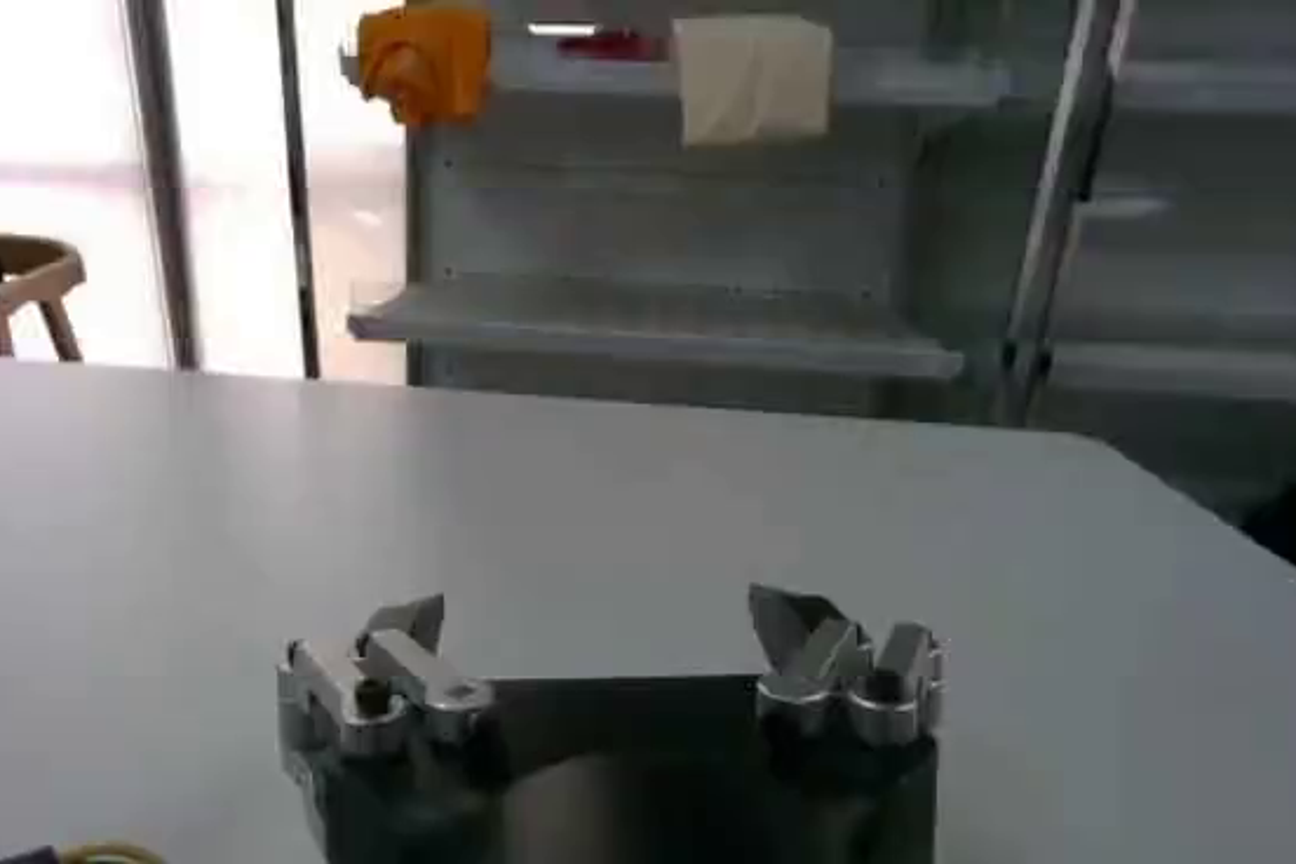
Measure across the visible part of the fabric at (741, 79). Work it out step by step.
True size ≈ 19.3 cm
Endpoints: (679, 82), (829, 75)
Size in the image = √((829 − 679)² + (82 − 75)²) = 150 px
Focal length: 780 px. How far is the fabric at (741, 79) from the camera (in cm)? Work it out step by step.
Depth = focal length × true size / size in the image = 780 × 19.3 / 150 = 100.4 cm
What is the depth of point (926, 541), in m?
0.409
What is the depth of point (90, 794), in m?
0.230
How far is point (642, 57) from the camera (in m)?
1.104
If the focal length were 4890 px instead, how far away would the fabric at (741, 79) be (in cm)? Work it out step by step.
Depth = focal length × true size / size in the image = 4890 × 19.3 / 150 = 629.2 cm
